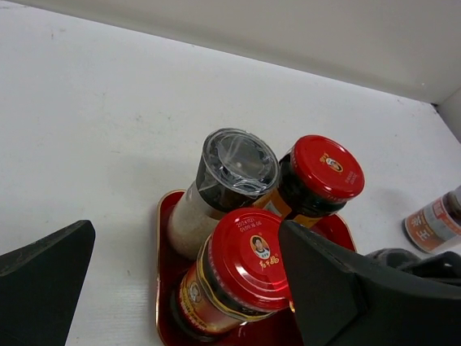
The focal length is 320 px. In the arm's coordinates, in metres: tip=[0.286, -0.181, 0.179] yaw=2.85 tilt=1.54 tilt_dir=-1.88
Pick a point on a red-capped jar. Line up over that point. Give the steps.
Red-capped jar: at (234, 286)
Spot straight below the gripper: (128, 323)
Offset right in the picture ≈ 0.039 m
Offset up in the picture ≈ -0.011 m, ignoring height (the point only appears above the landing spot because of the viewpoint)
Picture right, in the arm's axes = (cos(yaw), sin(yaw)) = (cos(2.85), sin(2.85)) = (-0.958, 0.287)
Picture up, in the arm's axes = (-sin(yaw), cos(yaw)) = (-0.287, -0.958)
Move = offset right · picture right + offset up · picture up = 0.039 · (-0.958, 0.287) + (-0.011) · (-0.287, -0.958) = (-0.034, 0.022) m
Goal = tip + move = (0.286, -0.181) + (-0.034, 0.022) = (0.252, -0.159) m
Distance to move = √((-0.034)² + 0.022²) = 0.040 m
Lined up before the move (within 0.02 m)? 0.040 ≥ 0.02, so no
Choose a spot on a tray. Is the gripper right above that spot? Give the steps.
Tray: at (274, 336)
Spot straight below the gripper: (128, 323)
Offset right in the picture ≈ 0.140 m
Offset up in the picture ≈ -0.003 m
Picture right, in the arm's axes = (cos(yaw), sin(yaw)) = (cos(2.85), sin(2.85)) = (-0.958, 0.287)
Picture up, in the arm's axes = (-sin(yaw), cos(yaw)) = (-0.287, -0.958)
Move = offset right · picture right + offset up · picture up = 0.140 · (-0.958, 0.287) + (-0.003) · (-0.287, -0.958) = (-0.133, 0.043) m
Goal = tip + move = (0.286, -0.181) + (-0.133, 0.043) = (0.153, -0.138) m
Distance to move = √((-0.133)² + 0.043²) = 0.140 m
Lined up (within 0.02 m)? 0.140 ≥ 0.02, so no
